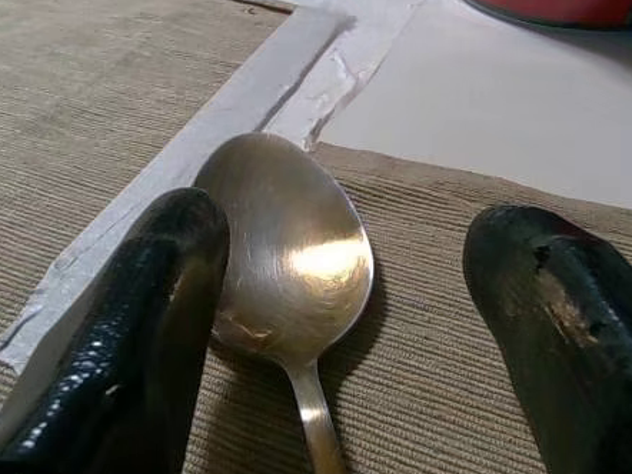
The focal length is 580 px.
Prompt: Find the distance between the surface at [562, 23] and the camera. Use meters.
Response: 0.225 meters

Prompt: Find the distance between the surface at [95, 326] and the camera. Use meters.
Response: 0.065 meters

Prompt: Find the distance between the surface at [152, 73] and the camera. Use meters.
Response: 0.199 meters

